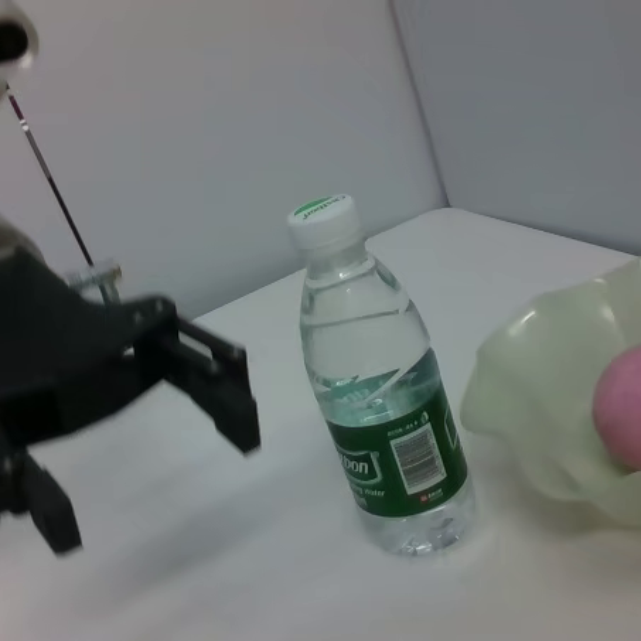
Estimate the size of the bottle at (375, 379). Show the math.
Actual span ≈ 17.8 cm
Edges: (316, 201), (433, 550)
Span in the image = √((433 − 316)² + (550 − 201)²) = 368 px
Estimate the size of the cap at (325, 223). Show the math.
Actual span ≈ 2.9 cm
Edges: (292, 232), (357, 215)
Span in the image = √((357 − 292)² + (232 − 215)²) = 67 px
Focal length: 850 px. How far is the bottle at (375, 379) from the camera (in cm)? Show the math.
Distance = focal length × actual span / span in the image = 850 × 17.8 / 368 = 41.1 cm
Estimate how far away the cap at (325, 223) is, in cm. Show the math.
Distance = focal length × actual span / span in the image = 850 × 2.9 / 67 = 36.8 cm
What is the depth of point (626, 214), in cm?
63.0
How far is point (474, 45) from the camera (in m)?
0.709
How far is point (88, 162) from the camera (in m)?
0.778
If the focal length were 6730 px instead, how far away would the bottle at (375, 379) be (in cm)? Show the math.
Distance = focal length × actual span / span in the image = 6730 × 17.8 / 368 = 325.5 cm
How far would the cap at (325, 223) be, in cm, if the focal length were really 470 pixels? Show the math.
Distance = focal length × actual span / span in the image = 470 × 2.9 / 67 = 20.3 cm
